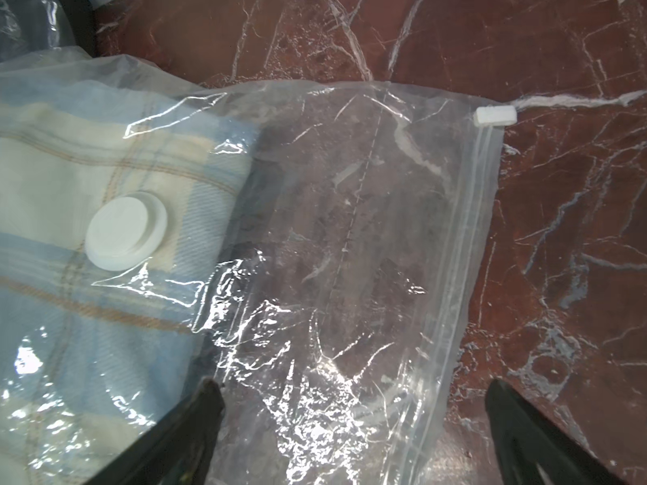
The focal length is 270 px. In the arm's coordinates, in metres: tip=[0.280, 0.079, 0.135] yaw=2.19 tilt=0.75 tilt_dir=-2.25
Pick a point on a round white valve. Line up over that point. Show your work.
Round white valve: pixel (127, 226)
Spot straight below the gripper: (391, 351)
Gap right in the image ≈ -0.164 m
Gap up in the image ≈ 0.077 m
Image right, in the arm's axes = (cos(yaw), sin(yaw)) = (cos(2.19), sin(2.19)) = (-0.580, 0.814)
Image up, in the arm's axes = (-sin(yaw), cos(yaw)) = (-0.814, -0.580)
Move = gap right × image right + gap up × image up = -0.164 × (-0.580, 0.814) + 0.077 × (-0.814, -0.580) = (0.032, -0.178) m
New position = tip + move = (0.280, 0.079) + (0.032, -0.178) = (0.312, -0.099) m
Distance to move = √(0.032² + (-0.178)²) = 0.181 m
Lined up to begin with (within 0.02 m)? 0.181 ≥ 0.02, so no
